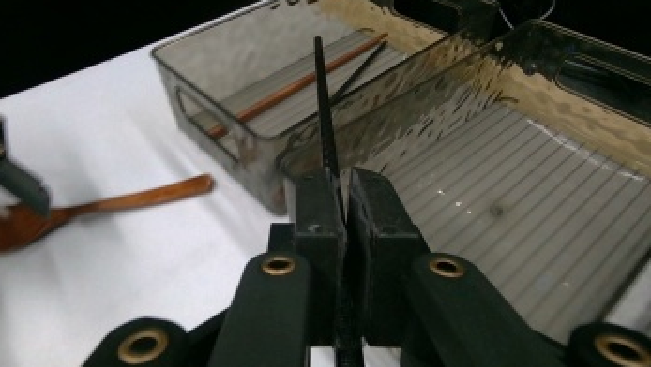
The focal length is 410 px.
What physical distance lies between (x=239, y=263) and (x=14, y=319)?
0.14 metres

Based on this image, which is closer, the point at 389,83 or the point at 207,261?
the point at 207,261

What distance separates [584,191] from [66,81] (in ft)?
1.61

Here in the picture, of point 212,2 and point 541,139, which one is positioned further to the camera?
point 212,2

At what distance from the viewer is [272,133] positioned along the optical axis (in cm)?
35.3

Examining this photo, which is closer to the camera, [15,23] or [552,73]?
[552,73]

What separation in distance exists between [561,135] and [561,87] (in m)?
0.04

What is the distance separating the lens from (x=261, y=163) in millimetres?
258

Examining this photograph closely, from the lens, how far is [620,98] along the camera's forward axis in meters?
0.32

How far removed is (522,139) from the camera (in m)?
0.35

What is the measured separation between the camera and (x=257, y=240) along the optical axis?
11.07 inches

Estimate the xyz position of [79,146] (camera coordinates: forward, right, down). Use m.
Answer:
(0.347, -0.219, -0.033)

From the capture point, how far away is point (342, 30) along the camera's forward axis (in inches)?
17.96

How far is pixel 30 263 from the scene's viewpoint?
0.27 m

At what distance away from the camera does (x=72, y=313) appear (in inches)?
9.70

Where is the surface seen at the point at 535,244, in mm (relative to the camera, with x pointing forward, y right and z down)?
(280, 138, 40)

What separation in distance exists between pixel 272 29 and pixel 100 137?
0.19 meters
